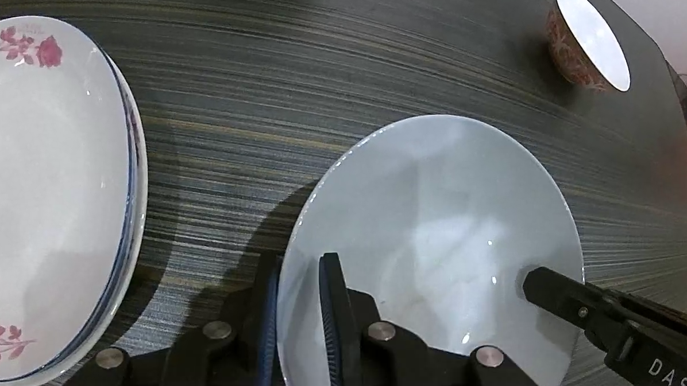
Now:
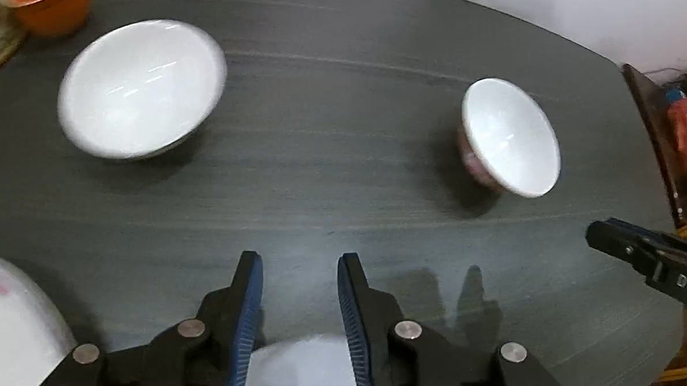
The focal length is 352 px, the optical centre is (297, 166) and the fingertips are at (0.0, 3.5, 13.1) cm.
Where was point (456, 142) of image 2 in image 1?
[544, 35]
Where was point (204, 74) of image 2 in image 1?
out of view
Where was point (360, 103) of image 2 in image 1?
out of view
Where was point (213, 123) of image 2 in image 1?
out of view
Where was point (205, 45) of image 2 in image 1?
out of view
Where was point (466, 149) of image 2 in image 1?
[557, 36]
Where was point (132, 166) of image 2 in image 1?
out of view
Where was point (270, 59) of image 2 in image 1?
out of view
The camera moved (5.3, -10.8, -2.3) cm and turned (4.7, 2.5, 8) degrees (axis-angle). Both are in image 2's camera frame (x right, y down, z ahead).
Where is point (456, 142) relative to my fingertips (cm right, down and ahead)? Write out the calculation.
Match in image 1: (544, 35)
Lens distortion: too large to triangulate
Estimated depth ≈ 30.6 cm
Right of the camera ≈ 14.9 cm
Down from the camera ≈ -2.2 cm
Offset = (right, down, depth) - fingertips = (14.9, -2.2, 30.6) - (0.0, 3.5, 13.1) = (14.9, -5.7, 17.5) cm
Would closing now pinch that exact spot? no
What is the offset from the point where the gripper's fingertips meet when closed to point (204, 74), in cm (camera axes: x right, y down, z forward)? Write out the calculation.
Match in image 1: out of view, so can't triangulate
Estimated depth ≈ 23.0 cm
Right of the camera ≈ -6.4 cm
Down from the camera ≈ -6.3 cm
Offset = (right, down, depth) - fingertips = (-6.4, -6.3, 23.0) - (0.0, 3.5, 13.1) = (-6.4, -9.8, 9.9) cm
Would closing now pinch that exact spot? no
